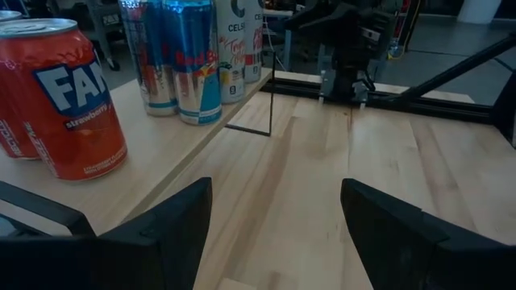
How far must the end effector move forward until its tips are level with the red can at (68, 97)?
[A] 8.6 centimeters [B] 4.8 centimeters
[A]
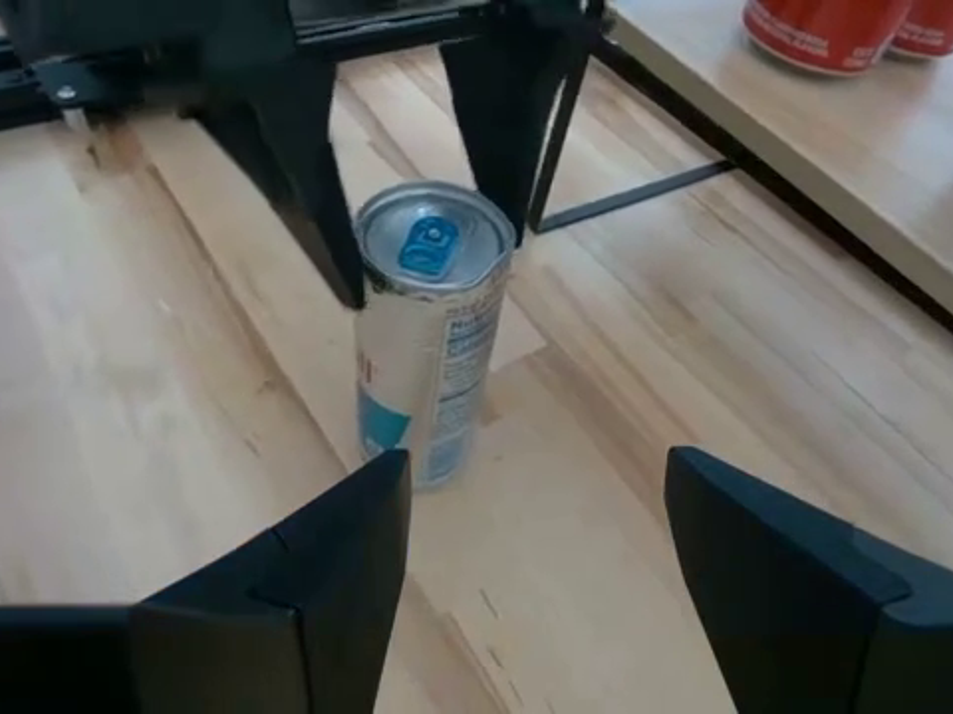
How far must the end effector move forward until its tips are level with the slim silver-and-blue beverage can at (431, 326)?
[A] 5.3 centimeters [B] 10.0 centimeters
[B]
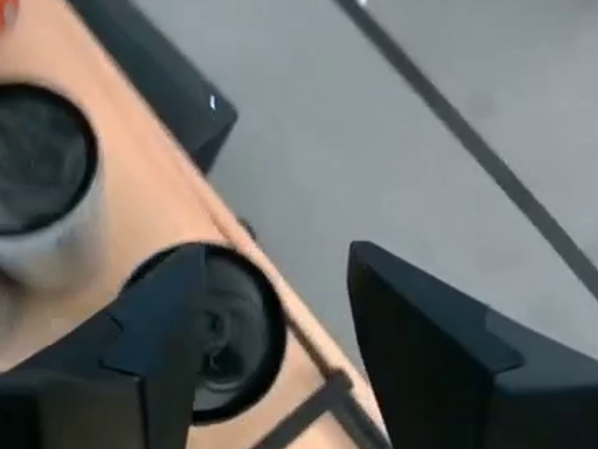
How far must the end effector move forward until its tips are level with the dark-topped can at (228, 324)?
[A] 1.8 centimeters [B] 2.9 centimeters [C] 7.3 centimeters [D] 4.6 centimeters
[D]
